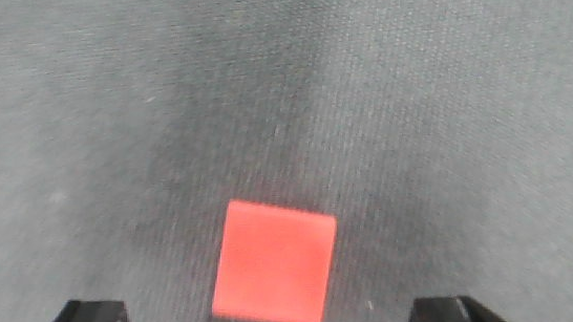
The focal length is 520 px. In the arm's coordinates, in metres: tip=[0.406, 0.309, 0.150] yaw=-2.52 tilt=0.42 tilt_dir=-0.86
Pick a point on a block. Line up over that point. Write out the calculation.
Block: at (274, 263)
Going straight down, the gripper lands at: (266, 293)
Offset right in the picture ≈ 0.002 m
Offset up in the picture ≈ 0.010 m
Picture right, in the arm's axes = (cos(yaw), sin(yaw)) = (cos(-2.52), sin(-2.52)) = (-0.813, -0.582)
Picture up, in the arm's axes = (-sin(yaw), cos(yaw)) = (0.582, -0.813)
Move = offset right × picture right + offset up × picture up = 0.002 × (-0.813, -0.582) + 0.010 × (0.582, -0.813) = (0.004, -0.009) m
New position = tip + move = (0.406, 0.309) + (0.004, -0.009) = (0.410, 0.300) m
Length of the move = √(0.004² + (-0.009)²) = 0.010 m
Lined up already (within 0.02 m)? 0.010 < 0.02, so yes
